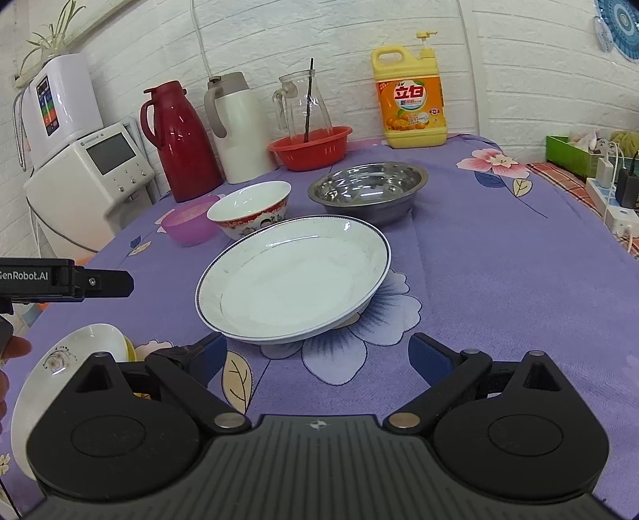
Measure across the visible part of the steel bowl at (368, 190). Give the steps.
Physical size ≈ 11.7 cm
Opposite edges: (312, 199), (418, 191)
Apparent size = √((418 − 312)² + (199 − 191)²) = 106 px
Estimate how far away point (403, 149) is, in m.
0.603
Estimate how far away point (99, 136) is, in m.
0.612
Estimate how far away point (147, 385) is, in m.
0.074
